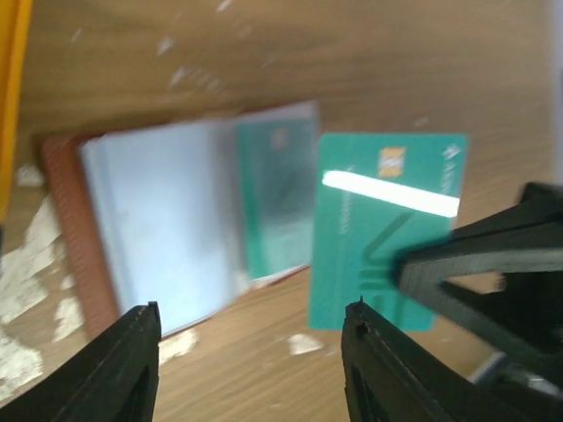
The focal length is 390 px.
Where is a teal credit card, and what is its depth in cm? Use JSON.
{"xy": [387, 186], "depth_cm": 14.9}
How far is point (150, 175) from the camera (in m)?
0.173
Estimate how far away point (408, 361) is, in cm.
6.4
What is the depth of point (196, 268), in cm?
19.0
